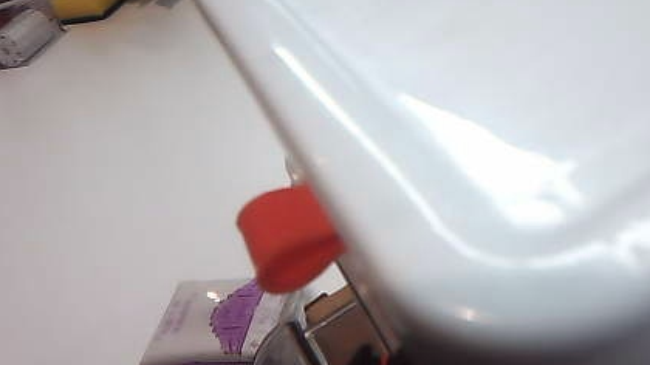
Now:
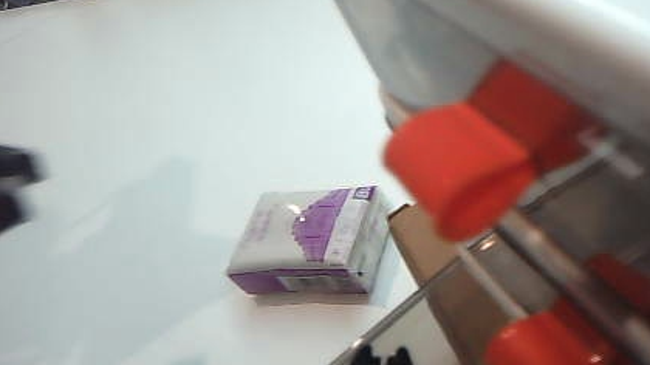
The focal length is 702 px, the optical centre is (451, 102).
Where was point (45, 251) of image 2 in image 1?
out of view
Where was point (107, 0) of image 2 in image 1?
[26, 75]
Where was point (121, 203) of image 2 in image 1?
[30, 291]
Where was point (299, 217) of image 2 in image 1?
[218, 306]
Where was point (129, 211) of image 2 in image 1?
[38, 299]
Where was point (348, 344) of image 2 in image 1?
out of view
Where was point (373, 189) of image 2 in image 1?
hidden
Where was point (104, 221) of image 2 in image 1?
[11, 311]
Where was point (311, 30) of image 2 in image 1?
[238, 110]
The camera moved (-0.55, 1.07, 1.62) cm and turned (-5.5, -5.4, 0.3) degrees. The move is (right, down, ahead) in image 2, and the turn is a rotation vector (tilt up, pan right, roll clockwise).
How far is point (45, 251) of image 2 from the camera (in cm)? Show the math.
Same point in image 1: out of view, so can't triangulate
Depth by eye ~ 47.9 cm
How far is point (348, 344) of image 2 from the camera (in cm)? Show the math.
Same point in image 1: out of view, so can't triangulate
Depth by eye ~ 34.2 cm
